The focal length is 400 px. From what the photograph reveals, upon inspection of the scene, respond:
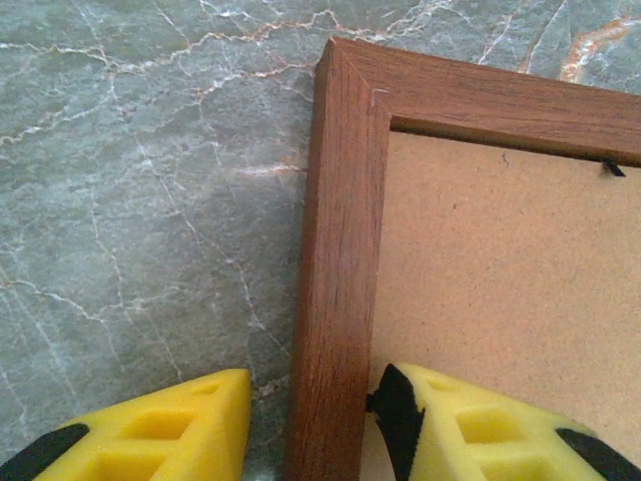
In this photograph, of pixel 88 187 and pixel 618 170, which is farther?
pixel 618 170

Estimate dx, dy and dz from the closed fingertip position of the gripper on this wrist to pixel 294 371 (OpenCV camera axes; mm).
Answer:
(-6, -4, -1)

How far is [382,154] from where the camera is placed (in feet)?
0.291

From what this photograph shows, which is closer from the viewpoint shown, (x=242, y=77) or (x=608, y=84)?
(x=242, y=77)

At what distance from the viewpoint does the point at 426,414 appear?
68 millimetres

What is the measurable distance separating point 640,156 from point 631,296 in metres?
0.041

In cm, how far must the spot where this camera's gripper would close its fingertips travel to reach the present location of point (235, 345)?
2.3

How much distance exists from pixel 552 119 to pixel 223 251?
8.8cm

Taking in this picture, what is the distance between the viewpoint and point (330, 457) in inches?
3.43

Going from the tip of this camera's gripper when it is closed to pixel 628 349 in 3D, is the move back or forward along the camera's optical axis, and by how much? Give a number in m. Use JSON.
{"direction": "forward", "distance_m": 0.024}

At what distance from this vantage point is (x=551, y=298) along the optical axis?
0.111 metres

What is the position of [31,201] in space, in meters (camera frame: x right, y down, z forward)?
(-0.062, -0.009, 0.086)

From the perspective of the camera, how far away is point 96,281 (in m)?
0.089

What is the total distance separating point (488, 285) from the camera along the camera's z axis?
0.350 feet

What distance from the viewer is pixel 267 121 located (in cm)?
9.6

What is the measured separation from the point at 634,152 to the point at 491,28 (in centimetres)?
5.1

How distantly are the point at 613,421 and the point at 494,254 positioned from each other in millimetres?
66

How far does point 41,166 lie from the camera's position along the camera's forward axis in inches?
3.38

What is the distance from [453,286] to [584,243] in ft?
0.143

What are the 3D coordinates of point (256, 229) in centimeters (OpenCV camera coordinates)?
(-1.4, -0.3, 9.6)

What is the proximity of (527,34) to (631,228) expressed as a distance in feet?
0.213

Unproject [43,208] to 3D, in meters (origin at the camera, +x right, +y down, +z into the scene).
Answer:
(-0.060, -0.007, 0.086)

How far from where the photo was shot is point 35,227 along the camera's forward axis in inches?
3.38

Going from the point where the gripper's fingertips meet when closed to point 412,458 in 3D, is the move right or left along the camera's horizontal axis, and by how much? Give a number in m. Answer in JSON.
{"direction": "right", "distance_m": 0.017}
